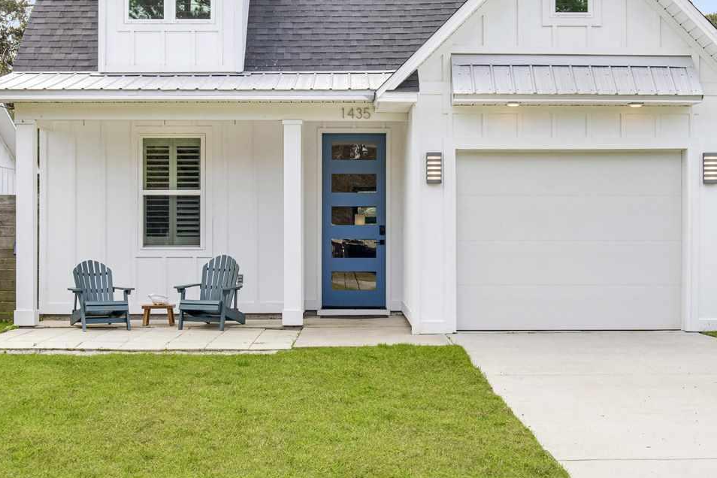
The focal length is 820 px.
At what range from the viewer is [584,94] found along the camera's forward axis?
9632 mm

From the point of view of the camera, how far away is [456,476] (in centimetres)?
462

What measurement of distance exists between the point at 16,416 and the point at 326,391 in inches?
94.2

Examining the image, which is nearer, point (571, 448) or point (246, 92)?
point (571, 448)

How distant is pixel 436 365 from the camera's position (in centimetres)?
800

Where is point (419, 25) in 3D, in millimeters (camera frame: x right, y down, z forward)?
(883, -3109, 11835)

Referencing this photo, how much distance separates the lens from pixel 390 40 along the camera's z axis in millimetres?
11670

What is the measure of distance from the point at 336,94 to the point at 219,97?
4.72 ft

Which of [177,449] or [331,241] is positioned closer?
[177,449]

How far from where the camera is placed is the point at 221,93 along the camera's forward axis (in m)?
10.1

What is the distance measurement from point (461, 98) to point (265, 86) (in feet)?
8.12

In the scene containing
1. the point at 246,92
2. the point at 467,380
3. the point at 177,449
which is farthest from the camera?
the point at 246,92

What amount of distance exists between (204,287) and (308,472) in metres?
6.04

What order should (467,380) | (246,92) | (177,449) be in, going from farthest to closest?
(246,92) > (467,380) > (177,449)

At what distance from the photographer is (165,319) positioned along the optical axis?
442 inches

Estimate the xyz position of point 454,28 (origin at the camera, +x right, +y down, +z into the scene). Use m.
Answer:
(1.18, -2.58, 9.97)

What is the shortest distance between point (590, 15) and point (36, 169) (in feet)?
24.4

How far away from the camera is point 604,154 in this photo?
10.3m

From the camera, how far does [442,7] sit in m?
12.1

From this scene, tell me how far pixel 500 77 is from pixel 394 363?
3.90 metres

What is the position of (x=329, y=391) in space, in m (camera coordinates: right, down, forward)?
(-0.24, 1.28, 6.88)

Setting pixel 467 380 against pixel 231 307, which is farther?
pixel 231 307

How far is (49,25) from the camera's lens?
39.2ft
